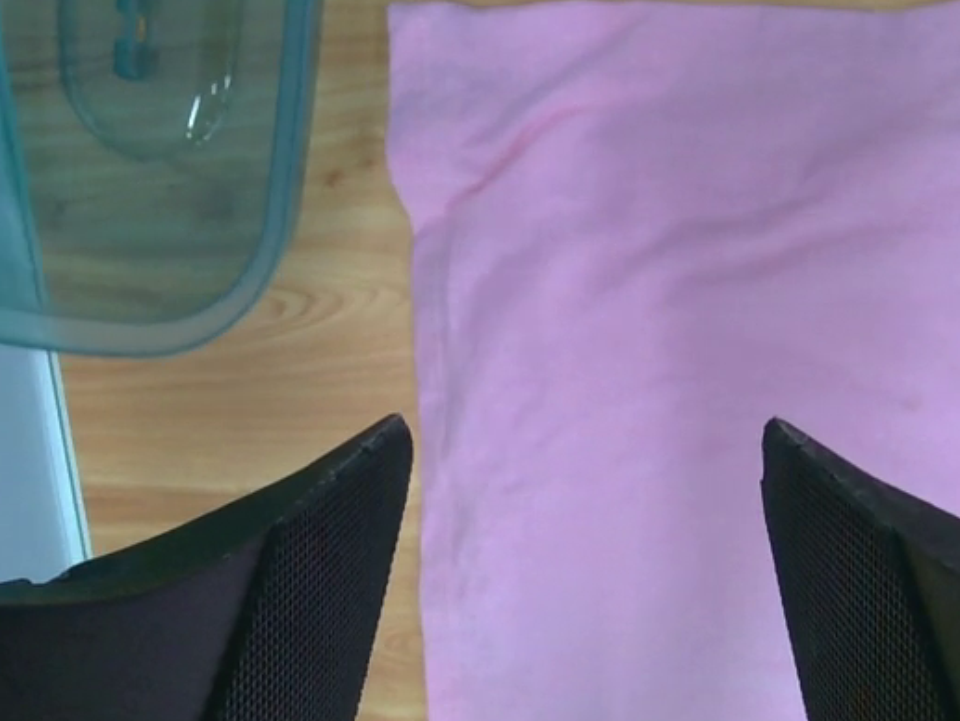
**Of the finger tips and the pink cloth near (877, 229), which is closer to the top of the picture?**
the pink cloth near (877, 229)

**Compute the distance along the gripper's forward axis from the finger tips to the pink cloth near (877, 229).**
19.5 centimeters

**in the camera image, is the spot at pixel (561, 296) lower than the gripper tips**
no

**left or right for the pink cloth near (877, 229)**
right

